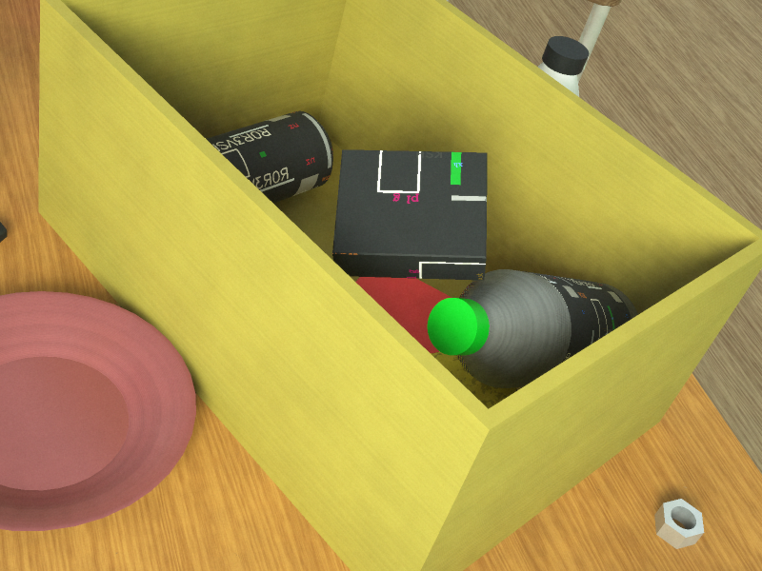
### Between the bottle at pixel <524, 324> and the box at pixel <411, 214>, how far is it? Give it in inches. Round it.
3 inches

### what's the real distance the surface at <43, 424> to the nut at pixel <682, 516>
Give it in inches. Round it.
16 inches

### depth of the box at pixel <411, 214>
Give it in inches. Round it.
22 inches

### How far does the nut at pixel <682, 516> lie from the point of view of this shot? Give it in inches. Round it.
26 inches

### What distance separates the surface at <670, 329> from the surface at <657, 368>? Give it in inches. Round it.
2 inches

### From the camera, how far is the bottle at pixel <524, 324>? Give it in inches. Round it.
22 inches

